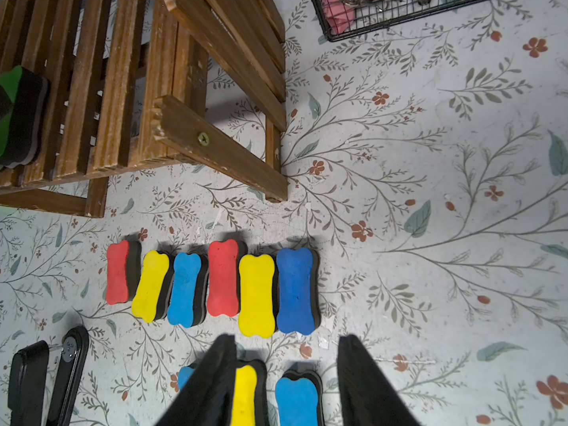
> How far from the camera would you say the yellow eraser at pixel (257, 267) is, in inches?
roughly 10.3 in
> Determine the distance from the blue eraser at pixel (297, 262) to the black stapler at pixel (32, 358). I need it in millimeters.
roughly 324 mm
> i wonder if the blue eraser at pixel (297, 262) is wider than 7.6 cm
nope
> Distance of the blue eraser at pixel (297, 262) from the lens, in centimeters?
roughly 24.7 cm
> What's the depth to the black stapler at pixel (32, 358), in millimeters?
roughly 302 mm
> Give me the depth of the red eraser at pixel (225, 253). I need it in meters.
roughly 0.279 m
